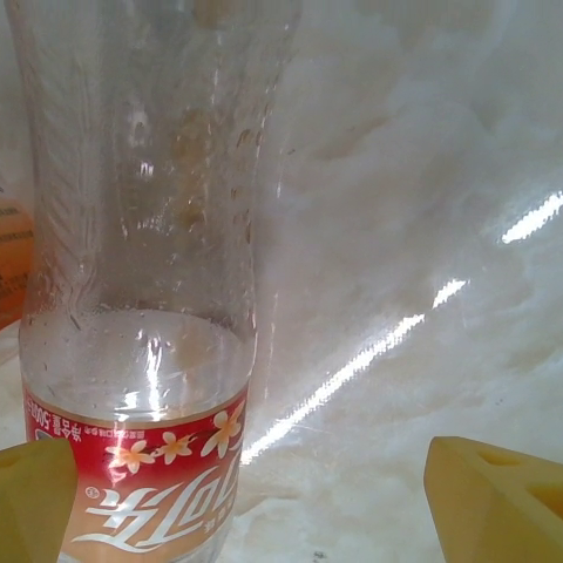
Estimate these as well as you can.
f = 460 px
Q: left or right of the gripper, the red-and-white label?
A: Relative to the gripper, the red-and-white label is on the left.
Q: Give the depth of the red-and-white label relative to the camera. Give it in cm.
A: The camera is separated from the red-and-white label by 10.8 centimetres.
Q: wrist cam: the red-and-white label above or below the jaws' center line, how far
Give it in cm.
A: To bring the jaws onto the red-and-white label vertically in the wrist view, the gripper should travel 1.6 centimetres down.
